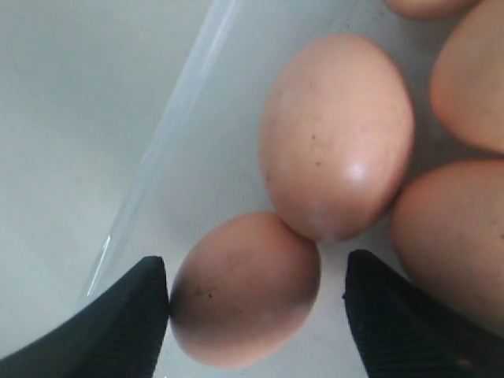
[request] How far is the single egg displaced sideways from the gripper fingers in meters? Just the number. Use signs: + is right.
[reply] -0.004
